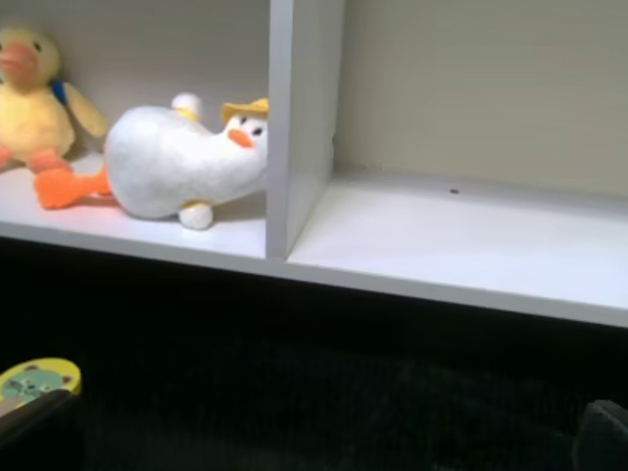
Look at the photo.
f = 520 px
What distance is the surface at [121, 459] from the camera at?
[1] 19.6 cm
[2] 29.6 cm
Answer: [2] 29.6 cm
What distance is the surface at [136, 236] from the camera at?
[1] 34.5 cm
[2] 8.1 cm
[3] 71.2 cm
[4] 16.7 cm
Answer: [1] 34.5 cm
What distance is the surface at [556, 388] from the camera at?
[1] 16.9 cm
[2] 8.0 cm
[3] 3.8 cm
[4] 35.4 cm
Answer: [4] 35.4 cm
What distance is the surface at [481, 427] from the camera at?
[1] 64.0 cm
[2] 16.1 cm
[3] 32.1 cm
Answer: [3] 32.1 cm
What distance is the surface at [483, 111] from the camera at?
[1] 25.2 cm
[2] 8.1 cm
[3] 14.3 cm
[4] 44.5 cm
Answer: [4] 44.5 cm
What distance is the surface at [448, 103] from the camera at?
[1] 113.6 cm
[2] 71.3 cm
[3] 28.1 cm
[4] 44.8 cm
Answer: [4] 44.8 cm
